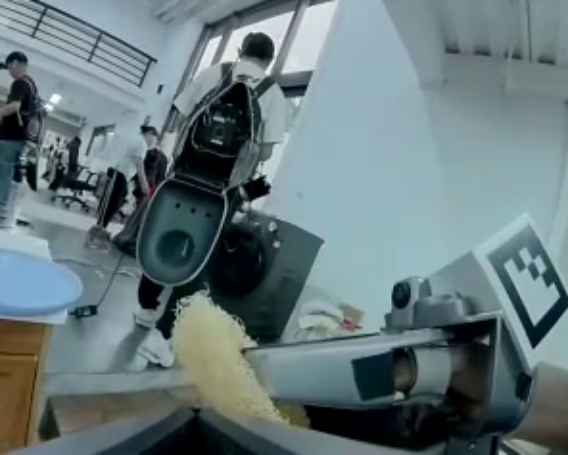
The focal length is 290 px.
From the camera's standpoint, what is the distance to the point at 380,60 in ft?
8.14

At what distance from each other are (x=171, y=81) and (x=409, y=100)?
4.43 metres

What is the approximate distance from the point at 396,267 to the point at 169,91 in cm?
496.5

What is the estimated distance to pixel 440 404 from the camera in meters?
0.13

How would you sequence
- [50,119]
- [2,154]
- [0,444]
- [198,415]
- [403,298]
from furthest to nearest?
[50,119]
[2,154]
[0,444]
[403,298]
[198,415]

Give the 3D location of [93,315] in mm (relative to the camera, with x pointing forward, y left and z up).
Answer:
(1223, 968, -447)

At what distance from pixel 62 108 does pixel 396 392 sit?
617.1 centimetres

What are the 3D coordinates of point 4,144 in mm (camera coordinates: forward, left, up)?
(1682, 2225, 809)

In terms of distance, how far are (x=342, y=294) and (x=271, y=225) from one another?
827 mm

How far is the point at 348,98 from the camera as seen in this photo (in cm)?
260.2

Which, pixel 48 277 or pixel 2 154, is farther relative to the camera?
pixel 2 154

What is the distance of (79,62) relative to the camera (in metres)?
4.14

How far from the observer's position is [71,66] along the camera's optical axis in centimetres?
406.5

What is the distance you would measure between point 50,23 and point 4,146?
12.733ft

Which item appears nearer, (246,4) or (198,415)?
(198,415)

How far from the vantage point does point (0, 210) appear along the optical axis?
1.85 m

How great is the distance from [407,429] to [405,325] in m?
0.06

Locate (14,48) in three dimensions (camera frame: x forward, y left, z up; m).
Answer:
(3.166, 4.115, 3.271)

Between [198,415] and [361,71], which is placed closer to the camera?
[198,415]

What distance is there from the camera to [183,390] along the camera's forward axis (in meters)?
1.14

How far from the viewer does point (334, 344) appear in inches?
5.33

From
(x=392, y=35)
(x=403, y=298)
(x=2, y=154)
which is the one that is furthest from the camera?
(x=392, y=35)

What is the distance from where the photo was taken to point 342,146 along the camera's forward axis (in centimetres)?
254.0
